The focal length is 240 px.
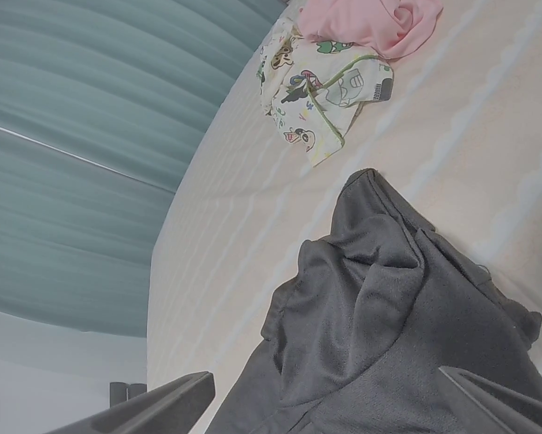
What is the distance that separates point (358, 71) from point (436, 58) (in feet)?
0.282

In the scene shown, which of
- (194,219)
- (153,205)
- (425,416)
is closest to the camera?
(425,416)

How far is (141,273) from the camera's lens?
72.99 inches

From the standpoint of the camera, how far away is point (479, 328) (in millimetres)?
86

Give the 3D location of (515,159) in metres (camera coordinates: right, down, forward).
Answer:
(0.158, -0.046, 0.110)

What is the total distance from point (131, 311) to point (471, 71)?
99.62 inches

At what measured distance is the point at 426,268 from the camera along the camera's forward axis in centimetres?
12.4

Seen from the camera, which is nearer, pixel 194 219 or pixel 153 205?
pixel 194 219

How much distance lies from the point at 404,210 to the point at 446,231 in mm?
36

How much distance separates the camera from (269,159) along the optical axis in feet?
1.368

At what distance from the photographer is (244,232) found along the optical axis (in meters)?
0.398

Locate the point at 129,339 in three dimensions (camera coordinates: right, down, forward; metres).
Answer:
(-1.452, 1.136, 2.077)

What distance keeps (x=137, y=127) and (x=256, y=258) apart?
56.16 inches

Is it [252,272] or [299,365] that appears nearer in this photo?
[299,365]

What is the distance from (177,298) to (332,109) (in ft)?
1.955

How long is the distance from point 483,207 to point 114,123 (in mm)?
1691

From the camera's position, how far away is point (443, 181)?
0.153 metres

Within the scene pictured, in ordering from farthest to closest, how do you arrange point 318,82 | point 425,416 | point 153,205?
point 153,205 > point 318,82 > point 425,416

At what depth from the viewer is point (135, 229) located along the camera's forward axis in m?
1.670

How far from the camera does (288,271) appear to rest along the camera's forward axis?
27.0 cm

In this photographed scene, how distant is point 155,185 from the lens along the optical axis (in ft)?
5.171

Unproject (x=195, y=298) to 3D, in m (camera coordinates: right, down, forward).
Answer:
(-0.169, 0.172, 0.506)

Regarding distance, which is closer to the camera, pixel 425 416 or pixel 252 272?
pixel 425 416
